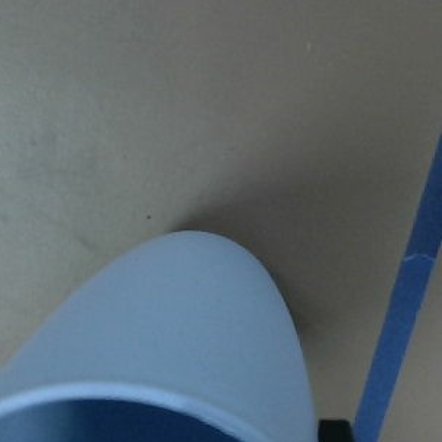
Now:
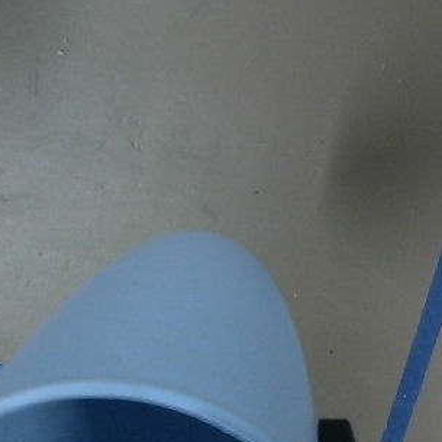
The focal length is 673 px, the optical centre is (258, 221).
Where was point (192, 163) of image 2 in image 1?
[60, 179]
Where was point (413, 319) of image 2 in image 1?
[360, 376]
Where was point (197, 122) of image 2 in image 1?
[64, 125]
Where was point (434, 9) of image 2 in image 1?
out of view
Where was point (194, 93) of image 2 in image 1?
[57, 86]
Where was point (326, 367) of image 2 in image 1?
hidden
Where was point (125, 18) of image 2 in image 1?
out of view
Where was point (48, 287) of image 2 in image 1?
out of view
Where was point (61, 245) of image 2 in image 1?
out of view
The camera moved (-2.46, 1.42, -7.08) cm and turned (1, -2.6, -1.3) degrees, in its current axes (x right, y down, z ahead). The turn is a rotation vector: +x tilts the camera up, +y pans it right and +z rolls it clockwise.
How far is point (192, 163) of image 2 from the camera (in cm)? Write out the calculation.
Same point in image 1: (60, 179)
Lens distortion: small
Without the rotation = (60, 179) rotated by (-1, 2.6, 1.3) degrees = (94, 187)
Disparity in x = 94 − 192 = -98 px
Pixels from centre = 94 − 258 = -164 px
Depth = (focal length × move right − pixels from centre × move ahead) / disparity = (673 × (-2.46) − (-164) × (-7.08)) / (-98) = (-1655.58 − 1161.12) / (-98) = -2816.7 / (-98) = 28.7 cm
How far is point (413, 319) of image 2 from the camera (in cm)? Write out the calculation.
Same point in image 1: (360, 376)
Lens distortion: small
Without the rotation = (360, 376) rotated by (-1, 2.6, 1.3) degrees = (388, 392)
Disparity in y = 392 − 319 = 73 px
Pixels from centre = 392 − 221 = 171 px
Depth = (focal length × move down − pixels from centre × move ahead) / disparity = (673 × 1.42 − 171 × (-7.08)) / 73 = (955.66 − (-1210.68)) / 73 = 2166.34 / 73 = 29.7 cm
